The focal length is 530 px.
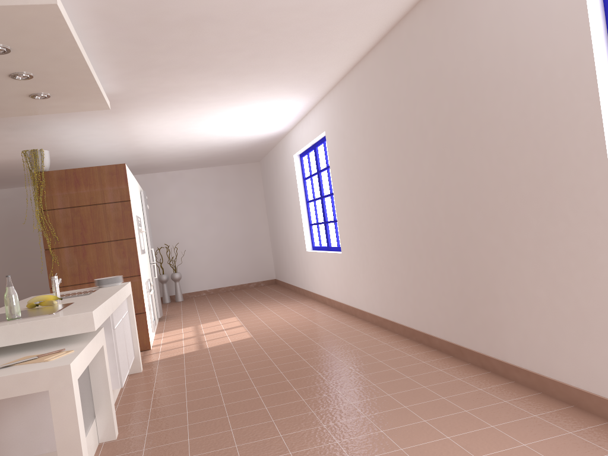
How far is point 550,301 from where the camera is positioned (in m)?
2.73

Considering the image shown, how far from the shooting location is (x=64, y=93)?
4.10 meters

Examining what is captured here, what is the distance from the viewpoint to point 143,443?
115 inches

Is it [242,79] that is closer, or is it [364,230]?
[242,79]

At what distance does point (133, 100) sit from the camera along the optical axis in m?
5.06

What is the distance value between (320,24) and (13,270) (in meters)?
8.25

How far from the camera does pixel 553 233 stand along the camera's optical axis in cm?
263

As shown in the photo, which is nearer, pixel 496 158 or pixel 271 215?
pixel 496 158

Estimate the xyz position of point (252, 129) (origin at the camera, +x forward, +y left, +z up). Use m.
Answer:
(7.22, 0.71, 1.36)

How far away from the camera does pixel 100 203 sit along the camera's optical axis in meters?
5.52

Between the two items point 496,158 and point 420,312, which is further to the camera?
point 420,312

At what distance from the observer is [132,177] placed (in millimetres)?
6433

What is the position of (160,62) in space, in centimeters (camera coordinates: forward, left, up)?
(411, 112, 129)

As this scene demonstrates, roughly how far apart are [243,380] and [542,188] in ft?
8.13

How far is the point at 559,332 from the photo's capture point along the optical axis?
2694 mm

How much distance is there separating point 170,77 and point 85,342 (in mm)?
2629

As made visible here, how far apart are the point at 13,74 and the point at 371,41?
8.72ft

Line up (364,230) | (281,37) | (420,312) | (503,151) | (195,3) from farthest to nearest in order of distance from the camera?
1. (364,230)
2. (420,312)
3. (281,37)
4. (195,3)
5. (503,151)

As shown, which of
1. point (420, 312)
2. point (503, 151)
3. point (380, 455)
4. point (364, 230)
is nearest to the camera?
point (380, 455)

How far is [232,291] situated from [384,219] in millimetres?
6103

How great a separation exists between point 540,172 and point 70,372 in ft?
7.83

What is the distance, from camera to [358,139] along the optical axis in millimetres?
5104

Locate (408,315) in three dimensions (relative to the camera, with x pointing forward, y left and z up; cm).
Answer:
(450, -90, -75)
